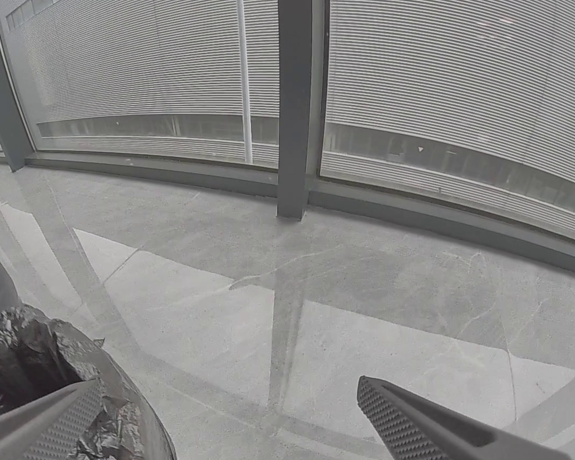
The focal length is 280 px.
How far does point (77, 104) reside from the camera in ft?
2.712

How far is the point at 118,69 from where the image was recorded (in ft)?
2.345

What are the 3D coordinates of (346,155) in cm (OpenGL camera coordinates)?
(15.4, 19.0, -71.0)

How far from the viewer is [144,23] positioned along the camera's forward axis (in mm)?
611

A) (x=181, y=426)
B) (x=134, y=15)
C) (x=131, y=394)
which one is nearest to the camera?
(x=131, y=394)

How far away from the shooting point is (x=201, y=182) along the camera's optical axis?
0.801 m

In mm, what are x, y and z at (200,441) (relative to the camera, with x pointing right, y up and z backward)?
(-101, -275, -287)

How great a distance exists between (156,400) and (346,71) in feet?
2.405

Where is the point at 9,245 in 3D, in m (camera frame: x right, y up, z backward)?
(-0.793, -0.037, -0.541)

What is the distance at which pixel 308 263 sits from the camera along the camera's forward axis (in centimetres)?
56.7

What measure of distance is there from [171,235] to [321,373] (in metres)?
0.454

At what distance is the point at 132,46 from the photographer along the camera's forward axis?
66.0 cm

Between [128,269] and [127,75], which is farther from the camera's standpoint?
[127,75]

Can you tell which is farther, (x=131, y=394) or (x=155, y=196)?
(x=155, y=196)

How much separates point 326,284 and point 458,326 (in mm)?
256

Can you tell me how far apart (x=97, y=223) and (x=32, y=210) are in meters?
0.347

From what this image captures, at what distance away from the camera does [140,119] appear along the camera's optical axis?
0.808 metres

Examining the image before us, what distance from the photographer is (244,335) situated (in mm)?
422

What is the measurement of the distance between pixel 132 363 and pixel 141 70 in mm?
818

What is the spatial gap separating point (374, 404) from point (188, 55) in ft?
2.743

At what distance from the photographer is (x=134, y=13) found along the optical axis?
59.5 cm

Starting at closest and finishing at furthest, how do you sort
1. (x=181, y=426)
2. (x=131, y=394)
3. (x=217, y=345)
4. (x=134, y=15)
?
1. (x=131, y=394)
2. (x=181, y=426)
3. (x=217, y=345)
4. (x=134, y=15)

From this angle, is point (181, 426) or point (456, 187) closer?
point (181, 426)
